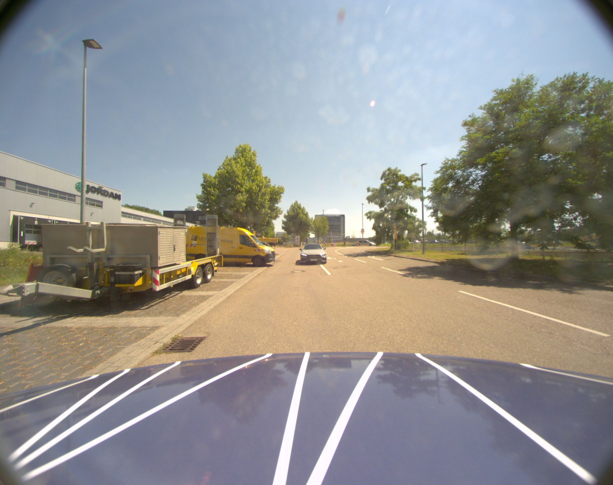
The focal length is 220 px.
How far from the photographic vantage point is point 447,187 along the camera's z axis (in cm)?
1159

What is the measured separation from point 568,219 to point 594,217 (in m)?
0.92

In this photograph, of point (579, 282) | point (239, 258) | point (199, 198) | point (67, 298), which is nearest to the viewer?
point (67, 298)

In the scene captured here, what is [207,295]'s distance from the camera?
698cm

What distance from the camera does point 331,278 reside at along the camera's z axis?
9739 mm

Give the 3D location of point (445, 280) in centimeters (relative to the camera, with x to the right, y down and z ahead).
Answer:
(529, 138, 827)

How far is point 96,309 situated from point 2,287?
4664mm

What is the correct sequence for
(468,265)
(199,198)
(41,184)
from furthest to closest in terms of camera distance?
(41,184), (199,198), (468,265)

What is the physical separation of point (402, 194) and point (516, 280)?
48.7ft

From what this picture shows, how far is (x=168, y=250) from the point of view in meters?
5.68

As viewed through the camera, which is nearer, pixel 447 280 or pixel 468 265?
pixel 447 280

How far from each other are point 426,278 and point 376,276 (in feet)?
6.58

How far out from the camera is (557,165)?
837 centimetres

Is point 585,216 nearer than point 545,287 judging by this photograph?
No

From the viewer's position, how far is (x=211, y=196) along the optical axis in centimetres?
1484

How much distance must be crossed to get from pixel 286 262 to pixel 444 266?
11033mm

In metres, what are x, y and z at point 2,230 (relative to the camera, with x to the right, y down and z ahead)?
(-33.74, -1.58, 23.80)

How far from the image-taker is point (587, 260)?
935cm

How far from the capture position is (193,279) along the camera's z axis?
23.5ft

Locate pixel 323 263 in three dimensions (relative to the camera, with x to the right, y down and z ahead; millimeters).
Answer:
(1193, 1356, 15805)

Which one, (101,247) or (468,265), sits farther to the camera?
(468,265)

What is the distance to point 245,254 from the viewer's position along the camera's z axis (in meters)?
14.0

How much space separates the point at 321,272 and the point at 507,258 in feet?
31.0
